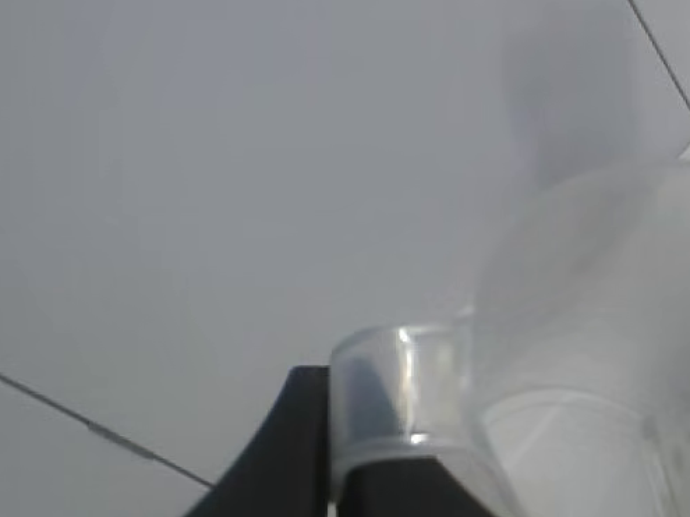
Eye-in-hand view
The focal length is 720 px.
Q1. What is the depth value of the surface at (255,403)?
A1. 0.424 meters

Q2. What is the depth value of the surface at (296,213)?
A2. 0.379 meters

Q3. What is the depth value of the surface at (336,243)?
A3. 0.399 meters

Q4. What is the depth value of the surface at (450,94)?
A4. 0.387 meters

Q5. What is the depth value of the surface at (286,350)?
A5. 0.417 meters

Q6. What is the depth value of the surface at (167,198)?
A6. 0.345 meters

